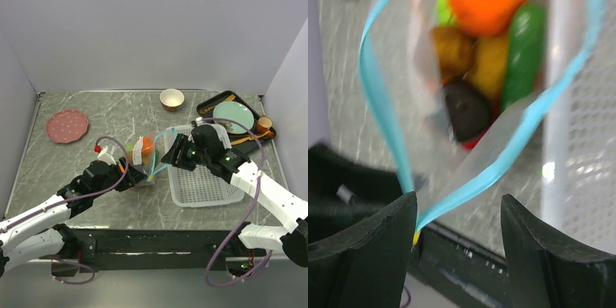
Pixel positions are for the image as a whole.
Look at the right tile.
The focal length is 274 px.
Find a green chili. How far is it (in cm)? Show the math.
Position in the image: (521, 48)
Opposite edges: (508, 56), (542, 59)
Apparent size = √((542 - 508)² + (59 - 56)²) = 34 px
Physical size ≈ 3.0 cm
Depth = focal length · physical size / apparent size = 274 · 3.0 / 34 = 24.2 cm
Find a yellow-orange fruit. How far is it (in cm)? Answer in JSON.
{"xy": [489, 62], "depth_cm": 27.0}
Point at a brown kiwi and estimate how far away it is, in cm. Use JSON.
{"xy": [451, 48], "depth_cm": 26.9}
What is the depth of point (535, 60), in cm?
23.8
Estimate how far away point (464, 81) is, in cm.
27.9
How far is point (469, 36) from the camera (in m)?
0.273
